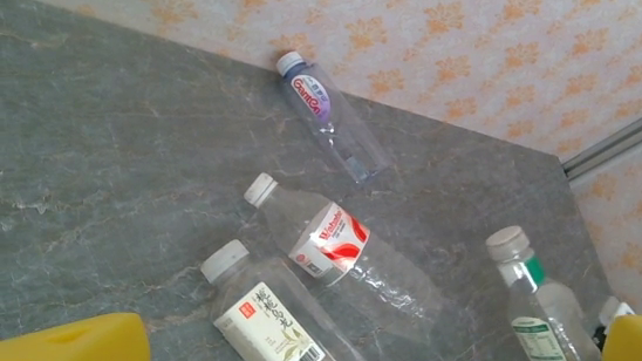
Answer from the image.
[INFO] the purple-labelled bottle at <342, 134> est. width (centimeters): 5.4
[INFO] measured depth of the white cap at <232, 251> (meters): 0.386
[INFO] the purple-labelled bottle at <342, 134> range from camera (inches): 20.7
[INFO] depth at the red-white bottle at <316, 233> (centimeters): 42.3
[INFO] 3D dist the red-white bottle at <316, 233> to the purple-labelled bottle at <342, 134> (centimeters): 14.3
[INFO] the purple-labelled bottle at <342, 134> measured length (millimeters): 179
